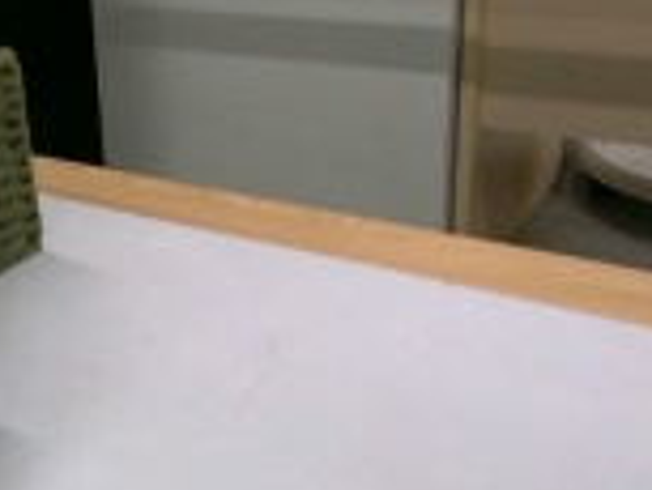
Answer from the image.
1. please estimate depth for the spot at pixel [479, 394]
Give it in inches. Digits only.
15.8
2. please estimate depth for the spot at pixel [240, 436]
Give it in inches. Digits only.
14.7
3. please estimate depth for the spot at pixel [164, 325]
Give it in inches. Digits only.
17.8
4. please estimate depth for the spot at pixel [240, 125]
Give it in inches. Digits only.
69.7
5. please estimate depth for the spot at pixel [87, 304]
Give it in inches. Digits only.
18.5
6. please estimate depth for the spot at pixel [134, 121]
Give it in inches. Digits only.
73.5
